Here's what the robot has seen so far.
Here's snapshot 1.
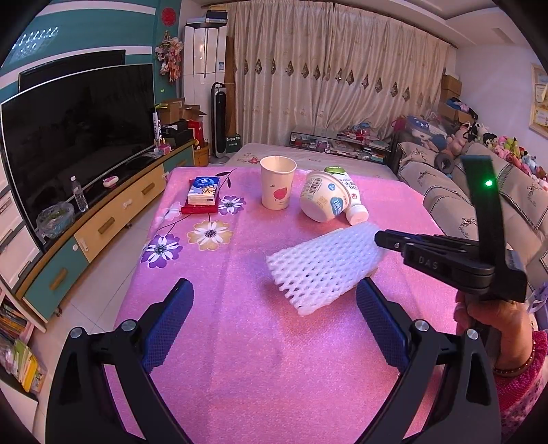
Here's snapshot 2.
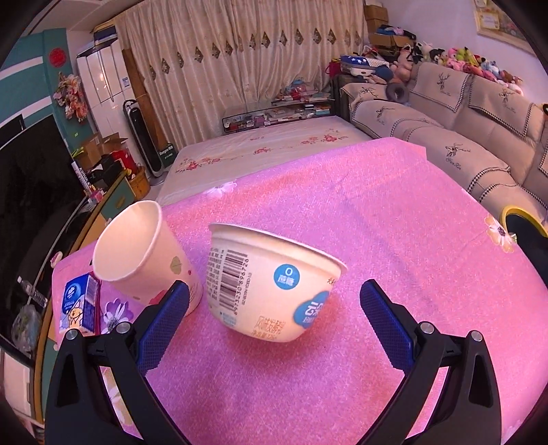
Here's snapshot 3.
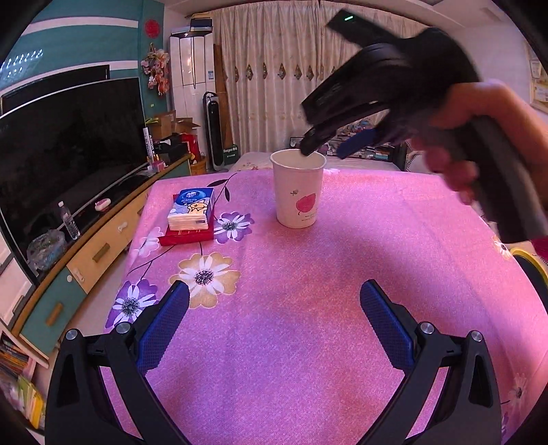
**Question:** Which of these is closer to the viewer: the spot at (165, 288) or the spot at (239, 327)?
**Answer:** The spot at (239, 327).

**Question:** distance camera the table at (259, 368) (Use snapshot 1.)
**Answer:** Approximately 7.0 inches.

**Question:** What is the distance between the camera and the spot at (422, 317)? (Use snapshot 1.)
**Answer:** Approximately 8.7 inches.

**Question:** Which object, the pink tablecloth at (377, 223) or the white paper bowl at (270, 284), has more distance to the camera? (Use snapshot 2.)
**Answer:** The pink tablecloth.

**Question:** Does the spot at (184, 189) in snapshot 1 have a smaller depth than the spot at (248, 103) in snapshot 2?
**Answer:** Yes.

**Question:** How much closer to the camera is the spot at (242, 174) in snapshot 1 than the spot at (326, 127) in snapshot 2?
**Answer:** 53.9 inches.

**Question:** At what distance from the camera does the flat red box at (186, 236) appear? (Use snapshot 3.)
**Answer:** Approximately 9.1 inches.

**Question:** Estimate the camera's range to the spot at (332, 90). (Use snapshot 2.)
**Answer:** Approximately 79.2 inches.

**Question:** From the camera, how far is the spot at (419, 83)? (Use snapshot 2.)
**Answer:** Approximately 49.8 inches.

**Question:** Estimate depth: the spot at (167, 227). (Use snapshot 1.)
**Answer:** Approximately 13.4 inches.

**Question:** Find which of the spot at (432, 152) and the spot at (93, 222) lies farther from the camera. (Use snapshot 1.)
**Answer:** The spot at (432, 152).

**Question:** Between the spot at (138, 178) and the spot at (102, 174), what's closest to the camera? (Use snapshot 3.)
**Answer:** The spot at (102, 174).

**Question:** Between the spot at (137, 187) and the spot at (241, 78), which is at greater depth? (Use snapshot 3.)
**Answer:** The spot at (241, 78).

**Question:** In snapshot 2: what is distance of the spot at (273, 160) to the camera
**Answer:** Approximately 58.4 inches.

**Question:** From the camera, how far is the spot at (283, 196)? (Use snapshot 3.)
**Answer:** Approximately 9.2 inches.

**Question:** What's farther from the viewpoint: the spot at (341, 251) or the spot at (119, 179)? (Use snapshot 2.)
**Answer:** The spot at (119, 179).

